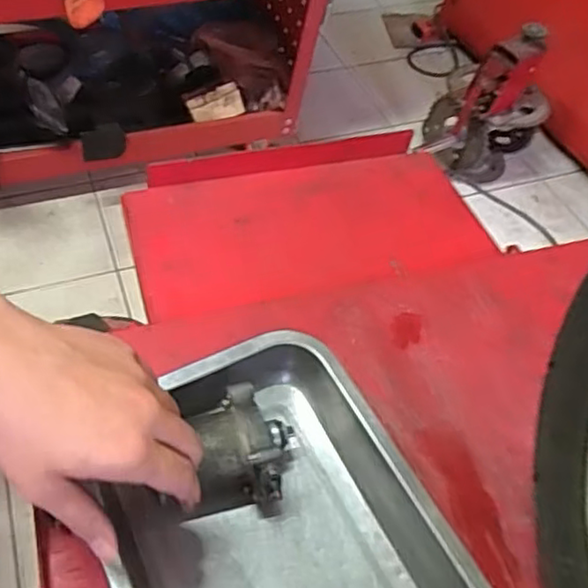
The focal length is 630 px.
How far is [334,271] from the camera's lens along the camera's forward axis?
620 mm

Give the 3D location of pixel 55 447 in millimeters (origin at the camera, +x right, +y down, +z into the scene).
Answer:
(-120, 75, 313)

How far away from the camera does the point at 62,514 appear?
1.095 ft

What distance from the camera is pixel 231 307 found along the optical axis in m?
0.58

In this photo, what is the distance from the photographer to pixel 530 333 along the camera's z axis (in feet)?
2.01

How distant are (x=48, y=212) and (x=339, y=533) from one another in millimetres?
726

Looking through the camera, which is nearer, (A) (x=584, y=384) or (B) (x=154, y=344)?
(A) (x=584, y=384)

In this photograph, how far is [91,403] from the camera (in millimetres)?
319

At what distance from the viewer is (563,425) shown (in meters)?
0.46

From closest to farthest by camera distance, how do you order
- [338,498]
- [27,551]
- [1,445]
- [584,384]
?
[1,445] → [584,384] → [338,498] → [27,551]

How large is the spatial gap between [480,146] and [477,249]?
50.7 cm

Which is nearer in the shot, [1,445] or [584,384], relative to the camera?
[1,445]

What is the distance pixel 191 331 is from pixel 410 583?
24.0 cm

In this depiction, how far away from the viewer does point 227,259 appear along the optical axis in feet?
1.99

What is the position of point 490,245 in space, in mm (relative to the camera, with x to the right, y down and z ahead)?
(188, -55, 674)

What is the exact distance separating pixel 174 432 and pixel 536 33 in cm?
86.5

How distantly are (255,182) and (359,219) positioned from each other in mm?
117

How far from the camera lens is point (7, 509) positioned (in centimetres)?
75.2

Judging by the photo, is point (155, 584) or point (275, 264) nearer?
point (155, 584)

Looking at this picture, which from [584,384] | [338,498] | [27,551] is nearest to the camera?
[584,384]

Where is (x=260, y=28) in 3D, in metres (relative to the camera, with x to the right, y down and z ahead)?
(-0.058, -0.456, 1.032)

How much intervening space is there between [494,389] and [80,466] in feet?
1.21

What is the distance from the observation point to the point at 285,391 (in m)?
0.53
